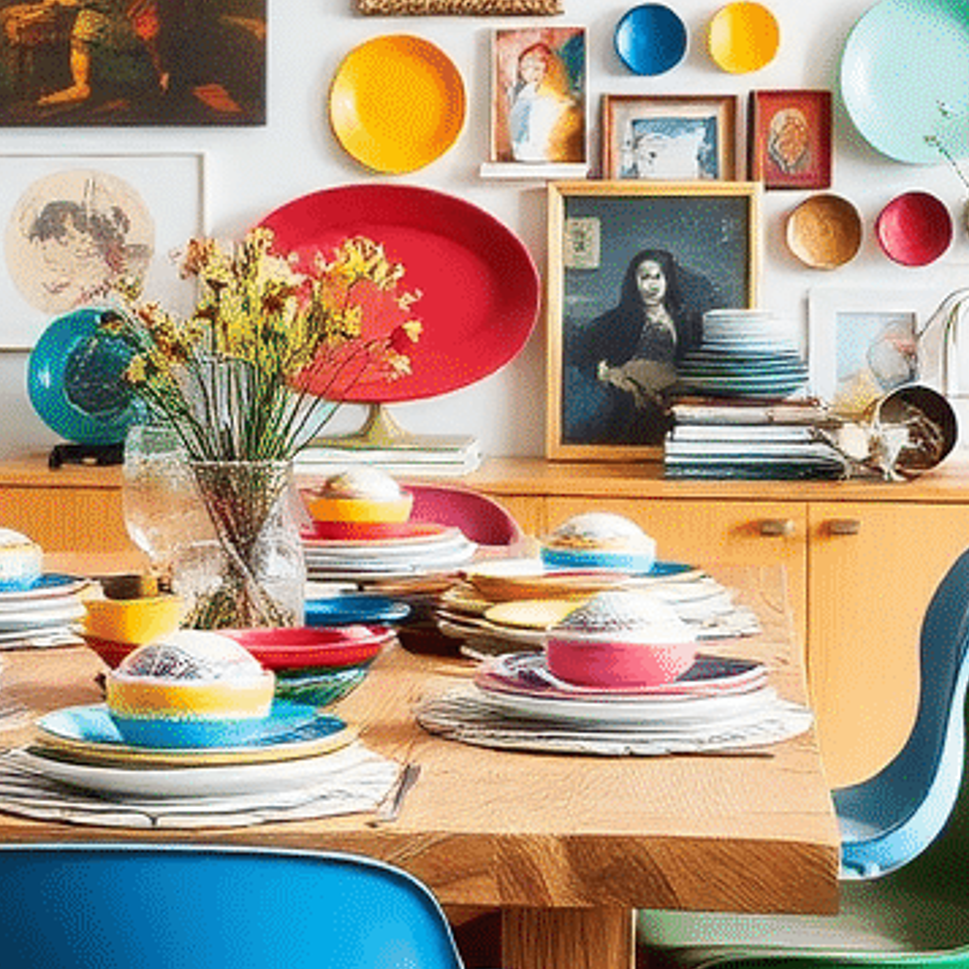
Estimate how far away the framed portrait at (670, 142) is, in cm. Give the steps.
Edge pixels: (600, 138), (738, 138)
Real span ≈ 23.0 cm
Span in pixels = 738 - 600 = 138 px
Focal length ≈ 3110 px
Distance from the camera = focal length * real span / span in pixels = 3110 * 23.0 / 138 = 518.3 cm
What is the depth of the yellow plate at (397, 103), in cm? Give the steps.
Edge pixels: (397, 33), (397, 175)
Real span ≈ 24.0 cm
Span in pixels = 175 - 33 = 142 px
Distance from the camera = focal length * real span / span in pixels = 3110 * 24.0 / 142 = 525.6 cm
